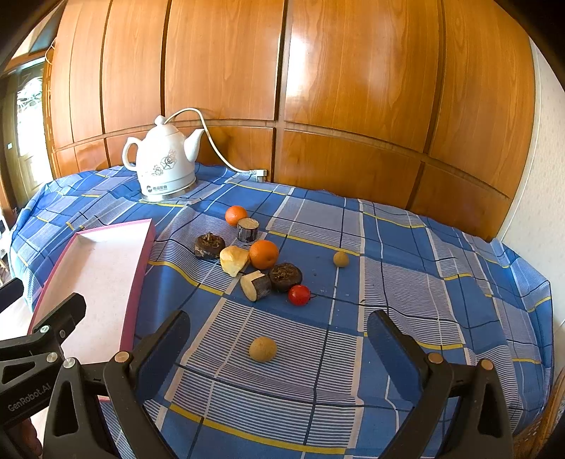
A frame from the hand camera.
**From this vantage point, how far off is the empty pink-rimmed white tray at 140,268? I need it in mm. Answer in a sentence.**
The empty pink-rimmed white tray at 140,268 has a depth from the camera of 252 millimetres.

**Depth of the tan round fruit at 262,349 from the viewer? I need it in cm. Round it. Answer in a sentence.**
The depth of the tan round fruit at 262,349 is 19 centimetres.

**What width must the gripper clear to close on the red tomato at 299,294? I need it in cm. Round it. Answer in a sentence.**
Width-wise, the red tomato at 299,294 comes in at 3 centimetres.

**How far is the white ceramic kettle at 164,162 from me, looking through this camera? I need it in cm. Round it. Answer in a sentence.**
The white ceramic kettle at 164,162 appears at a camera distance of 40 centimetres.

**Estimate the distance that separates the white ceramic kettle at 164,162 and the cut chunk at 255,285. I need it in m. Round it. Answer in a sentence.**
The Euclidean distance from the white ceramic kettle at 164,162 to the cut chunk at 255,285 measures 0.36 metres.

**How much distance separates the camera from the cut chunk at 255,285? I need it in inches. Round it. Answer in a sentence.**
Looking through the camera, the cut chunk at 255,285 is about 10 inches away.

